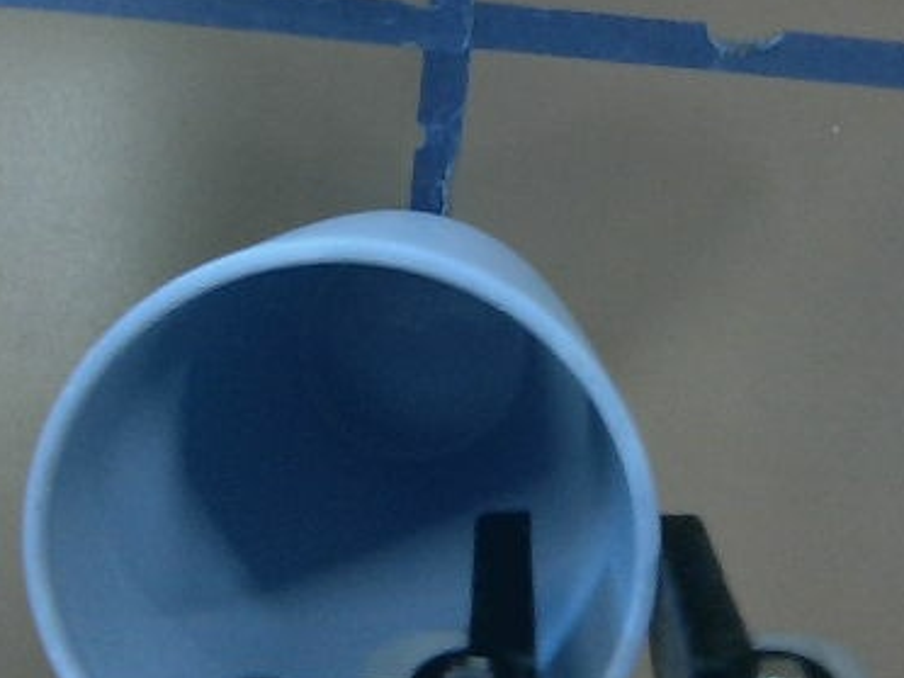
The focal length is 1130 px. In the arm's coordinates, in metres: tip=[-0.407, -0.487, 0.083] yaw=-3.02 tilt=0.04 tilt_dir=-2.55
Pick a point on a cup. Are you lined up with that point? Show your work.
Cup: at (275, 453)
Spot straight below the gripper: (587, 588)
Error right in the picture: about -0.053 m
Error up in the picture: about 0.003 m
Picture right, in the arm's axes = (cos(yaw), sin(yaw)) = (cos(-3.02), sin(-3.02)) = (-0.993, -0.121)
Picture up, in the arm's axes = (-sin(yaw), cos(yaw)) = (0.121, -0.993)
Move = error right * picture right + error up * picture up = -0.053 * (-0.993, -0.121) + 0.003 * (0.121, -0.993) = (0.053, 0.003) m
Goal = tip + move = (-0.407, -0.487) + (0.053, 0.003) = (-0.354, -0.484) m
Distance to move = sqrt(0.053^2 + 0.003^2) = 0.053 m
Lined up (within 0.02 m)? 0.053 >= 0.02, so no
